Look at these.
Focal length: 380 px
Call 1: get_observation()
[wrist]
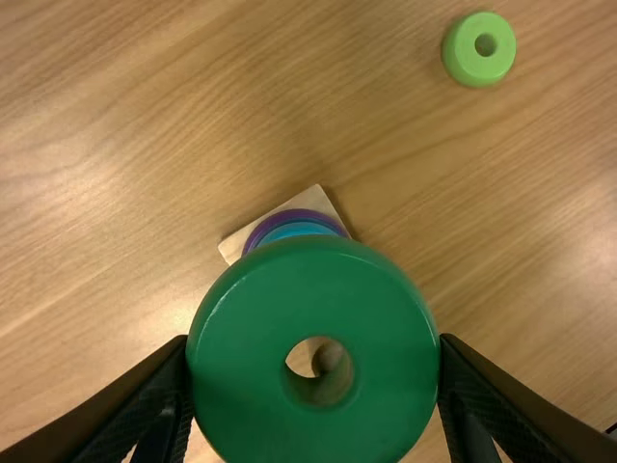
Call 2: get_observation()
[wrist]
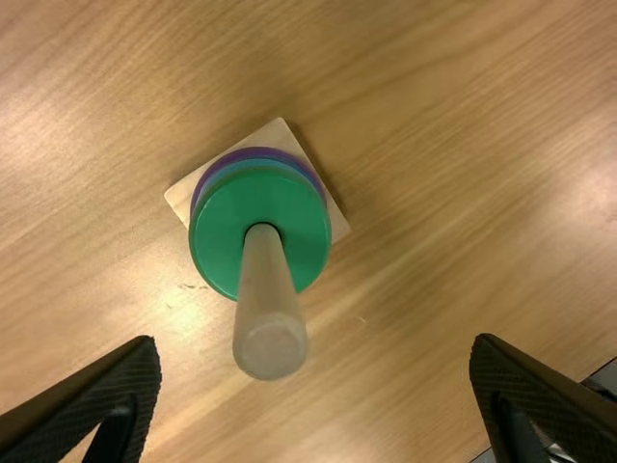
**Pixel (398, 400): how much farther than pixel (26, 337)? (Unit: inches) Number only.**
2.1

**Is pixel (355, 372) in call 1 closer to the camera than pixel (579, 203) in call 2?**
Yep.

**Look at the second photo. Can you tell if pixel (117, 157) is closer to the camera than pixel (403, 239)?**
Yep.

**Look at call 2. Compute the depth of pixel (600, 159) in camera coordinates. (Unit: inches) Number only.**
11.2

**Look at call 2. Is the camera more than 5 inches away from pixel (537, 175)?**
Yep.

